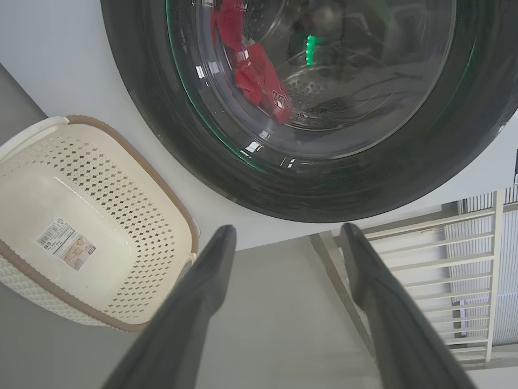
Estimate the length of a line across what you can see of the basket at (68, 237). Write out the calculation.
Actual span ≈ 24.1 cm
Opposite edges: (24, 296), (134, 150)
Apparent span = √((134 − 24)² + (296 − 150)²) = 183 px
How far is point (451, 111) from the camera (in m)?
0.311
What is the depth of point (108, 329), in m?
0.444
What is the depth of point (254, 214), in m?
0.492
